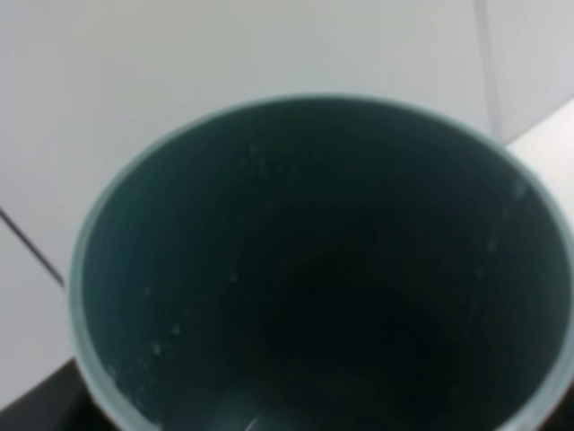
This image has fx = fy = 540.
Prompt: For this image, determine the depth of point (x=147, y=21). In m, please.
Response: Maybe 0.336 meters.

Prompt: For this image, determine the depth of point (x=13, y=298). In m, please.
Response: Maybe 0.380 meters.

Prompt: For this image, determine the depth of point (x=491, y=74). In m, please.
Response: Maybe 0.515 meters.

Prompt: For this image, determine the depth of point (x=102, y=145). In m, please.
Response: Maybe 0.351 meters.

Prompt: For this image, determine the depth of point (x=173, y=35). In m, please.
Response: Maybe 0.347 meters.

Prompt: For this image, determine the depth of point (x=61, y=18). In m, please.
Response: Maybe 0.311 meters.

